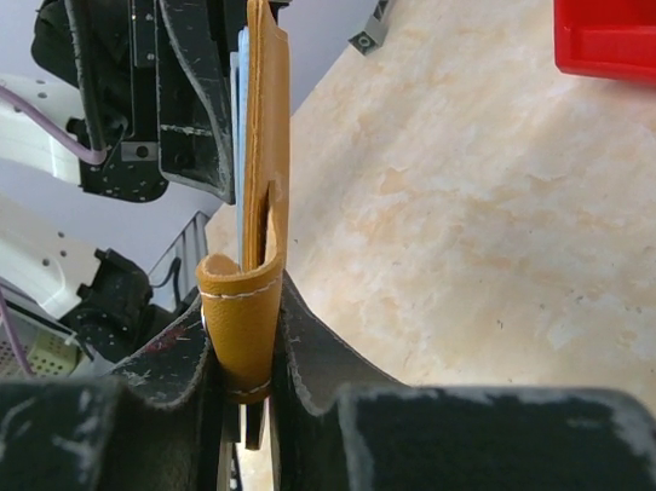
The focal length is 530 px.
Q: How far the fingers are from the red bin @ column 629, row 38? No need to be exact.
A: 25 centimetres
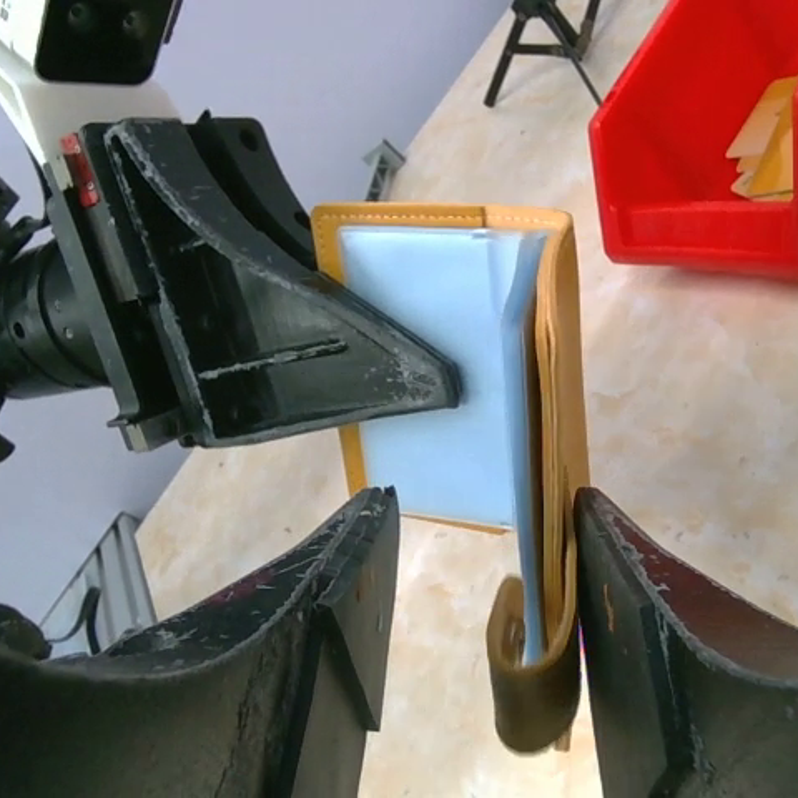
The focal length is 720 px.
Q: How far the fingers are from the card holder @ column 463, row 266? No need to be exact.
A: 8 centimetres
